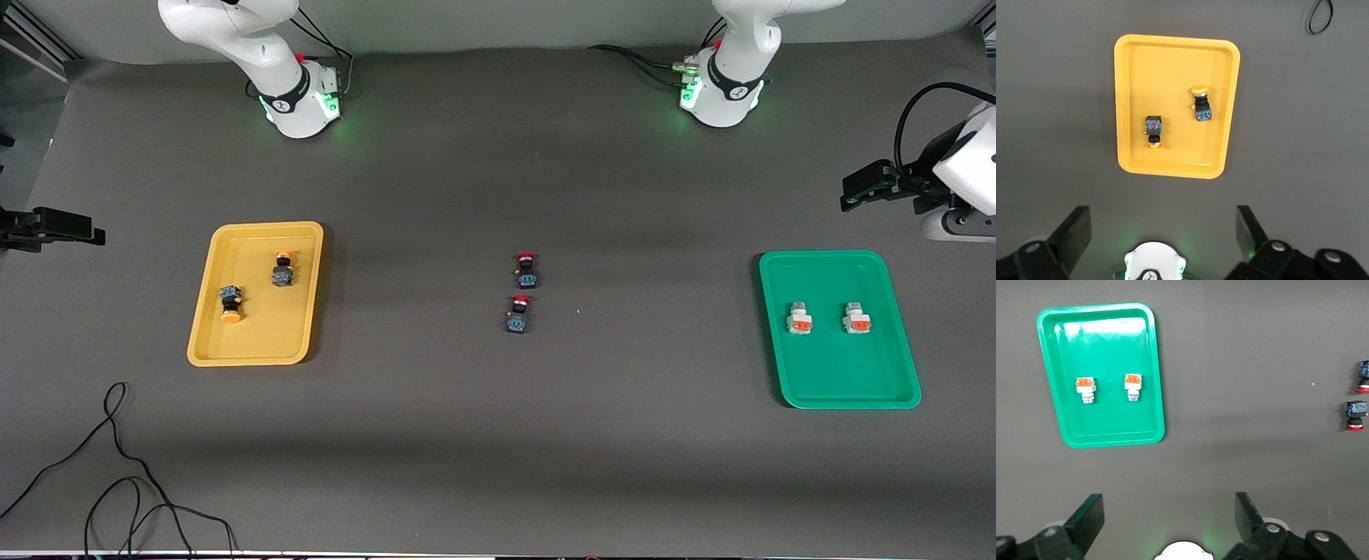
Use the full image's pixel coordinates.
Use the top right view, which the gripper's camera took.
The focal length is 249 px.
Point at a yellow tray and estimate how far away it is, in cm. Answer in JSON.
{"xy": [1173, 61], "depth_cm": 55.1}
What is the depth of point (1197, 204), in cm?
69.3
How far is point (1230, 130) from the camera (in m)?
0.605
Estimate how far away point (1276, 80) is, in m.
0.553
